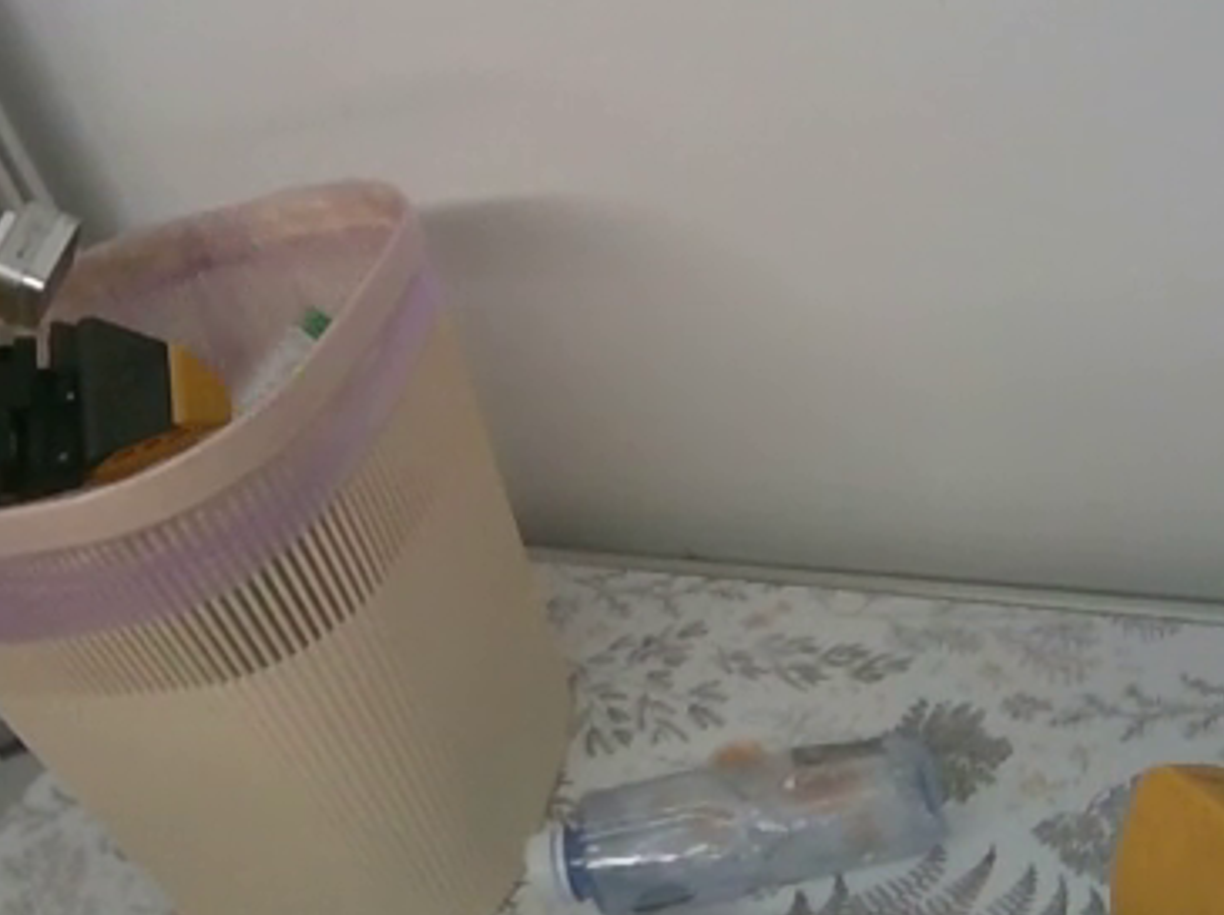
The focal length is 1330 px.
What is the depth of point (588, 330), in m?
0.795
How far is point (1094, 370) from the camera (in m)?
0.646
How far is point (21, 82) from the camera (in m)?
0.904
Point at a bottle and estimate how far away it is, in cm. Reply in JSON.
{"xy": [726, 829], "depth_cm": 59.2}
